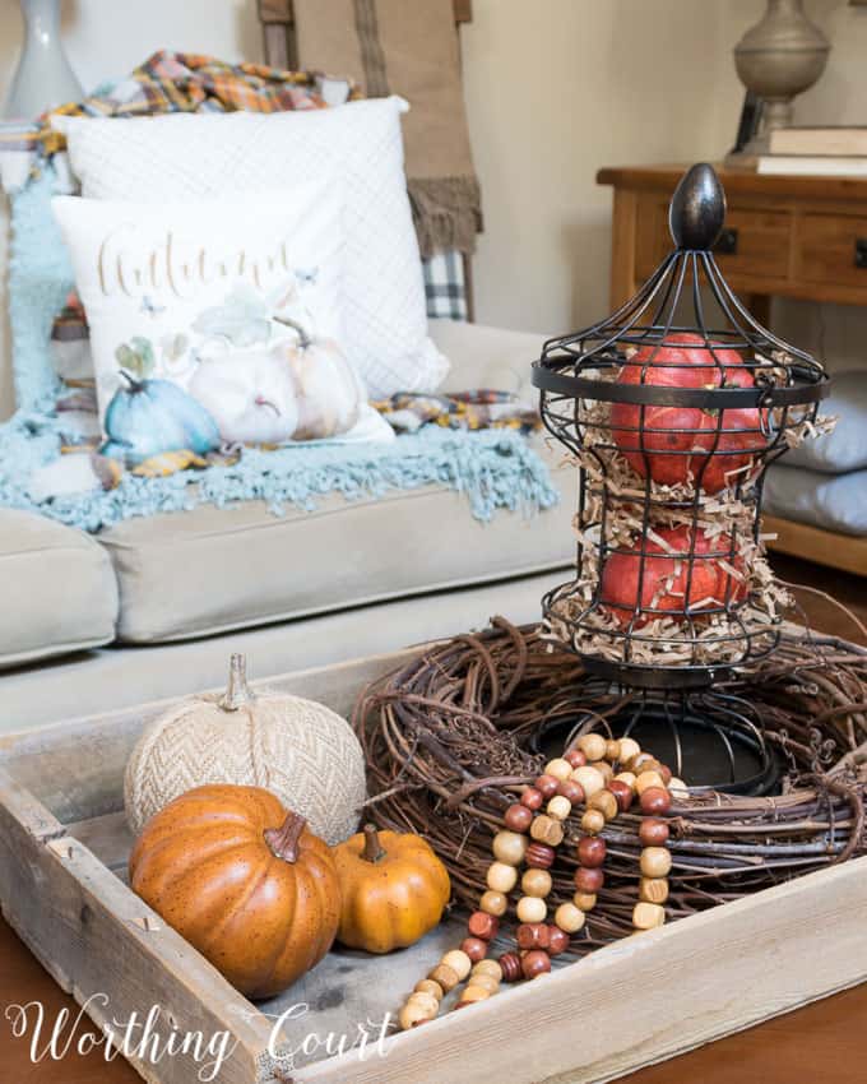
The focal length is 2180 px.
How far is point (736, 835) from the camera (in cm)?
151.5
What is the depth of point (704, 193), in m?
1.549
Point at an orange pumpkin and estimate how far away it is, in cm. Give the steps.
Position in the image: (240, 883)
Edges: (163, 809), (319, 959)
Size in the image = √((319 − 163)² + (959 − 809)²) = 216 px
Actual size ≈ 14.6 cm
Distance = focal length × actual size ÷ size in the image = 2180 × 14.6 ÷ 216 = 147.4 cm
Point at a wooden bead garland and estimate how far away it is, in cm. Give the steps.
Position in the image: (539, 853)
Edges: (404, 1029), (649, 754)
Size in the image = √((649 − 404)² + (1029 − 754)²) = 368 px
Actual size ≈ 25.7 cm
Distance = focal length × actual size ÷ size in the image = 2180 × 25.7 ÷ 368 = 152.2 cm
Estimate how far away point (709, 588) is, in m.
1.602
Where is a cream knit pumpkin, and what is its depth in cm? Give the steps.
Position in the image: (251, 755)
Edges: (137, 745), (364, 765)
Size in the image = √((364 − 137)² + (765 − 745)²) = 228 px
Actual size ≈ 16.9 cm
Distance = focal length × actual size ÷ size in the image = 2180 × 16.9 ÷ 228 = 161.6 cm
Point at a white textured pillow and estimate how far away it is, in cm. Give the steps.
Position in the image: (293, 162)
Edges: (56, 120), (446, 361)
Size in the image = √((446 − 56)² + (361 − 120)²) = 458 px
Actual size ≈ 50.8 cm
Distance = focal length × actual size ÷ size in the image = 2180 × 50.8 ÷ 458 = 241.8 cm
